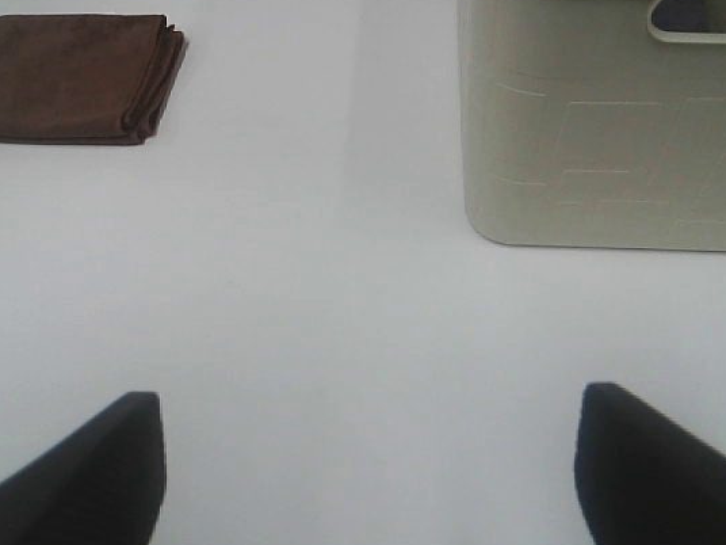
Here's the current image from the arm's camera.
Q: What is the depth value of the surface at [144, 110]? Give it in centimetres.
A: Approximately 53.8 cm.
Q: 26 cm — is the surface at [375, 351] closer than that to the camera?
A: No.
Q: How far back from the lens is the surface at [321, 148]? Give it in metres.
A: Approximately 0.526 m.
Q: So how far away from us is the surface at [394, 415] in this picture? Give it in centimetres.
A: Approximately 38.7 cm.
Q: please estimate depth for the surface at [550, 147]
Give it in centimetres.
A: Approximately 37.9 cm.
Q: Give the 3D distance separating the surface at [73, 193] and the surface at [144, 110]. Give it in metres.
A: Approximately 0.088 m.
